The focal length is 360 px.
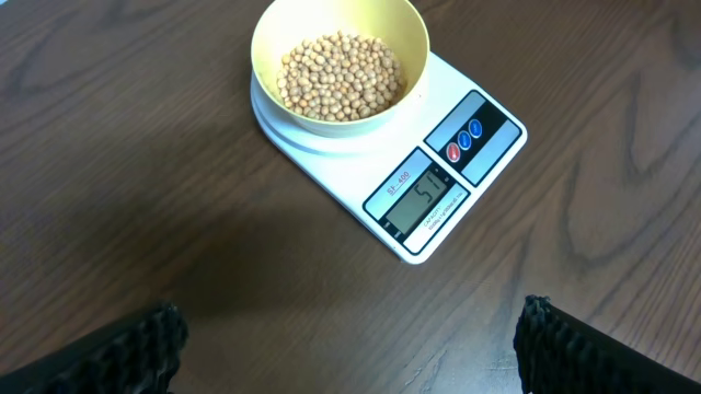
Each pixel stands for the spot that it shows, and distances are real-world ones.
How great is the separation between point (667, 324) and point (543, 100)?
19.8cm

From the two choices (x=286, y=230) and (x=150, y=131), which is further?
(x=150, y=131)

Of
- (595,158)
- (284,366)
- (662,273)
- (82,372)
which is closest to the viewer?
(82,372)

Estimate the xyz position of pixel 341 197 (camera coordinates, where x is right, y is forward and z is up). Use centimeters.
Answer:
(-0.9, 26.5, 0.0)

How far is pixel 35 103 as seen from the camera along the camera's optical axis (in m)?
0.317

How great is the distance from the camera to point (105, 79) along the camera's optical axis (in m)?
0.325

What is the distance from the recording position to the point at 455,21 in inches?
13.67

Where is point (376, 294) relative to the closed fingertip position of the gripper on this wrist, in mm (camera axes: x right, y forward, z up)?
(18, 166, -38)

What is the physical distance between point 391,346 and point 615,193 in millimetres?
220

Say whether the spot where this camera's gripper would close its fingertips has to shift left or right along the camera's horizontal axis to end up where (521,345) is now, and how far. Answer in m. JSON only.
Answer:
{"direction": "right", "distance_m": 0.046}

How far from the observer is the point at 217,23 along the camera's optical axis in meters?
0.347

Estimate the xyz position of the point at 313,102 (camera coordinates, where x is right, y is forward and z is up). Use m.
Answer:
(-0.029, 0.260, 0.070)

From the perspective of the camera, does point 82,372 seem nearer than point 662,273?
Yes

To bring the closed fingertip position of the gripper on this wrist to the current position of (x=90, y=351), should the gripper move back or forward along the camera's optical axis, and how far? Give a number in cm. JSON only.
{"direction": "back", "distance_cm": 3.2}

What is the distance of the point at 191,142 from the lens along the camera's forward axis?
303 millimetres

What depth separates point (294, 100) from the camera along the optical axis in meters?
0.259

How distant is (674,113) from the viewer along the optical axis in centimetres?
31.4

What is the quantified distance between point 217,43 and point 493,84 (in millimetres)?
262

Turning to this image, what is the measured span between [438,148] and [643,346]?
20.3cm

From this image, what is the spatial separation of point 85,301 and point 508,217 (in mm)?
327

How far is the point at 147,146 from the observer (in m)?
0.302

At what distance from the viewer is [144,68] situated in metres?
0.329

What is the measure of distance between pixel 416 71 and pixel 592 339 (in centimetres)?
21.3

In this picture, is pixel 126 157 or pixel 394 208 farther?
pixel 126 157

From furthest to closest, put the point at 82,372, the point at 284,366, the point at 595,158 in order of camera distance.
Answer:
1. the point at 595,158
2. the point at 284,366
3. the point at 82,372

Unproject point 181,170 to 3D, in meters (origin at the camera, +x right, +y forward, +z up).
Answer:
(-0.143, 0.294, 0.023)

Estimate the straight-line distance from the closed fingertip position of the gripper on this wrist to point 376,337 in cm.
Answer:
17.0
